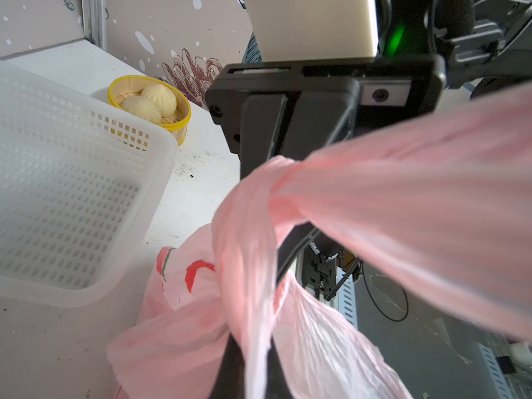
Q1. Which way should I jog the tool to line it up with the white perforated basket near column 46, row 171, left or right?
A1. The white perforated basket? left.

Q2. How far off is the white perforated basket from whoever took this picture?
A2. Maybe 14.0 in.

